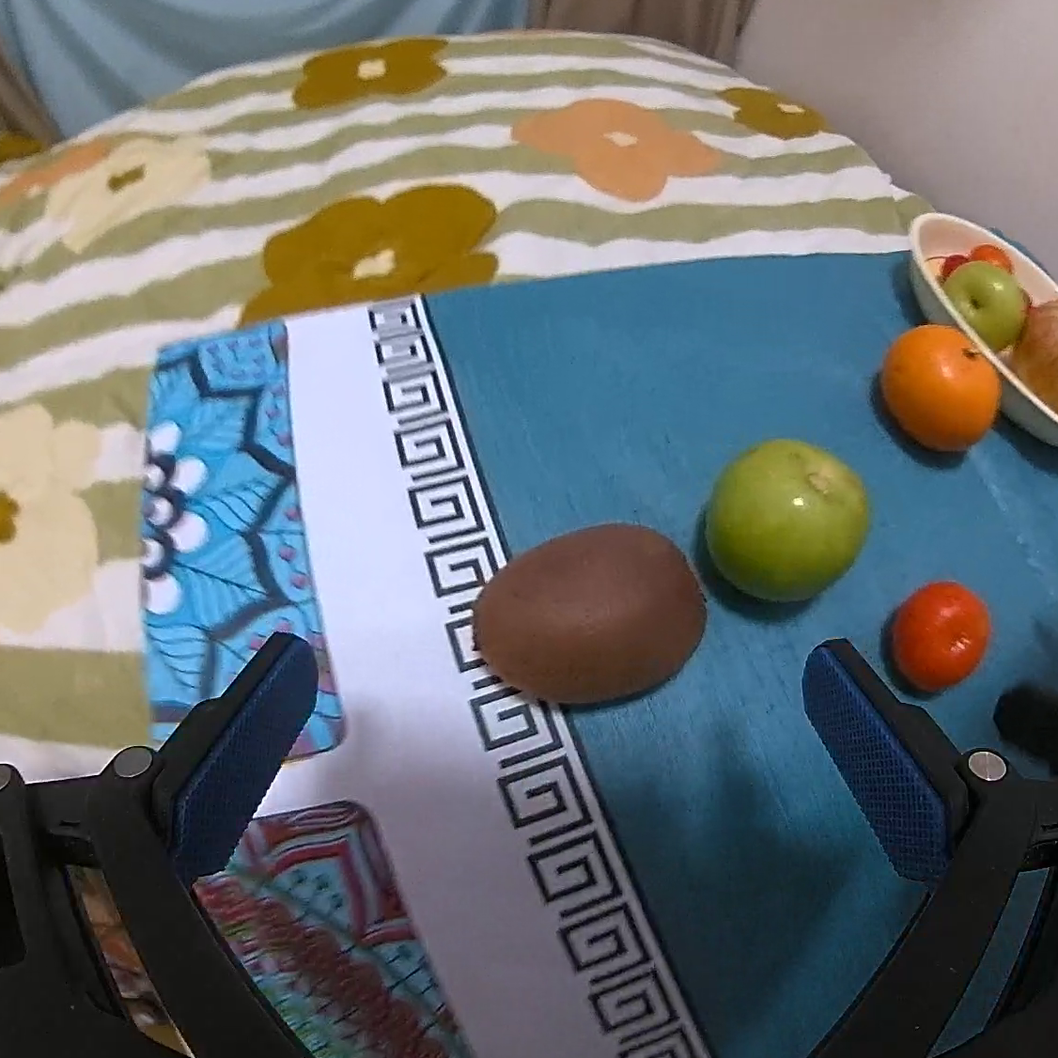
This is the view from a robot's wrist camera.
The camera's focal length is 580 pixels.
> Would lifting the large orange located at (940,386) straight up in the picture leave it on the left side of the image?
No.
> Placing cropped thumbnails of the small tangerine located at (940,633) and the brown kiwi located at (589,613) side by side in their original left-to-right order, which would be at the right end, the brown kiwi located at (589,613) or the small tangerine located at (940,633)?
The small tangerine.
> Suppose the small tangerine located at (940,633) gets bumped rightward in the photo. Does that move it toward the centre?
No.
> To make the brown kiwi located at (589,613) bump the green apple located at (785,519) by a sideways shove, should the shove go leftward or rightward, as the camera sees it?
Rightward.
